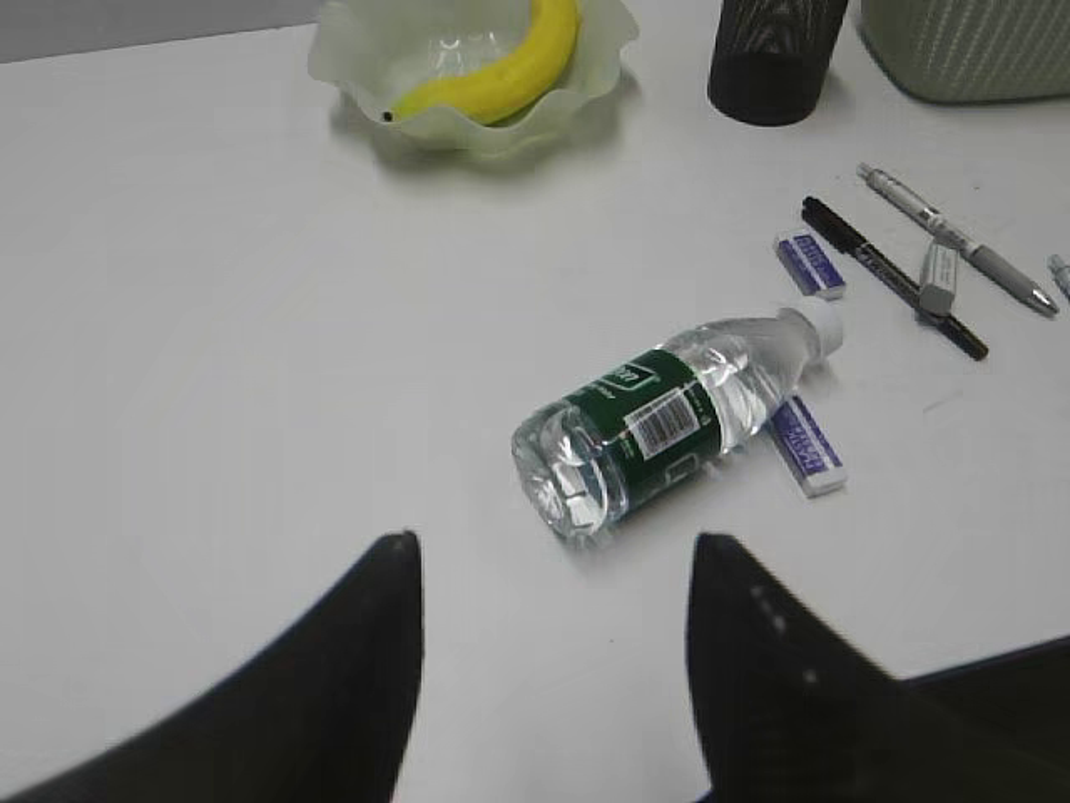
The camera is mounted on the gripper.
If this photo were flipped upside down, would the eraser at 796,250 appear below the banana? no
To get the eraser out of the picture by the shortest sideways route, do I slide it left or right? right
Starting from the middle of the photo, should the arm slide left or right to touch the black pen at 820,216? right
If the photo were flipped upside down, which of the banana or the eraser would end up nearer the top edge? the eraser
